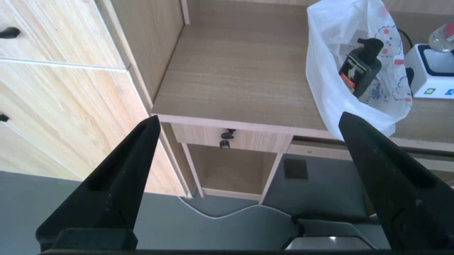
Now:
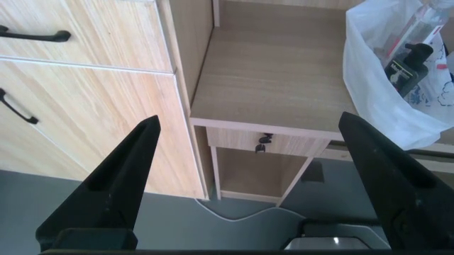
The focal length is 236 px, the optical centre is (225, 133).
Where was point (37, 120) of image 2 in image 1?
[7, 118]
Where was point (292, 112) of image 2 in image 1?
[253, 108]
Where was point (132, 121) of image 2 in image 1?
[98, 117]
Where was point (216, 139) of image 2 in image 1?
[183, 135]
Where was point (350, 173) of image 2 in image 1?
[334, 170]
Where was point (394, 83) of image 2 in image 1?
[352, 78]
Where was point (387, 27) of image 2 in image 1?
[352, 23]
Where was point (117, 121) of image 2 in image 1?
[84, 118]
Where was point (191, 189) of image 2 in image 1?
[171, 186]
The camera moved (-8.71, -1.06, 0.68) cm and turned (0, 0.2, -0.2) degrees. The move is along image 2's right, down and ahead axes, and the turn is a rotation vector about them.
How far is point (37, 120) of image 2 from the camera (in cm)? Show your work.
Same point in image 1: (7, 118)
Lens distortion: small
Corrected for the turn = (7, 118) rotated by (0, -0.2, 0.2) degrees = (6, 117)
Parallax in x = 6 - 37 = -31 px
Pixels from centre = 6 - 225 = -219 px
Depth = (focal length * move right - pixels from centre * move ahead) / parallax = (236 * (-8.71) - (-219) * 0.68) / (-31) = (-2055.56 - (-148.92)) / (-31) = -1906.64 / (-31) = 61.5 cm
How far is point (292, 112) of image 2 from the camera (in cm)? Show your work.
Same point in image 1: (253, 108)
Lens distortion: small
Corrected for the turn = (253, 108) rotated by (0, -0.2, 0.2) degrees = (252, 108)
Parallax in x = 252 - 292 = -40 px
Pixels from centre = 252 - 225 = 27 px
Depth = (focal length * move right - pixels from centre * move ahead) / parallax = (236 * (-8.71) - 27 * 0.68) / (-40) = (-2055.56 - 18.36) / (-40) = -2073.92 / (-40) = 51.8 cm
